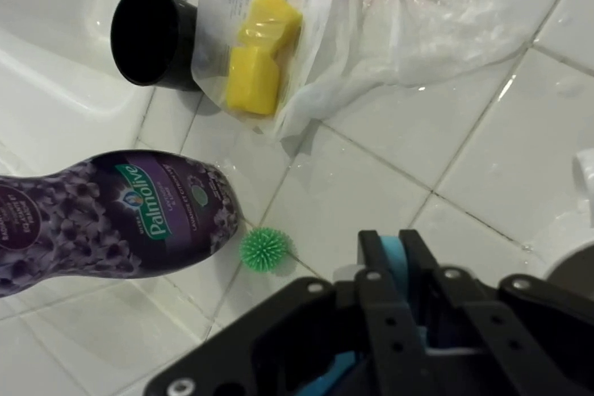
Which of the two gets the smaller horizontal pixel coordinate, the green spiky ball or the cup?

the cup

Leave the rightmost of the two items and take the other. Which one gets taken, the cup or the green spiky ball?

the cup

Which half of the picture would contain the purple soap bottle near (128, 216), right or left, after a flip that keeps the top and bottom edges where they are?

right

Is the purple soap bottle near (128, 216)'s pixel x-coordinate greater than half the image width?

no

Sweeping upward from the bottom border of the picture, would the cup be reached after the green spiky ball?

yes

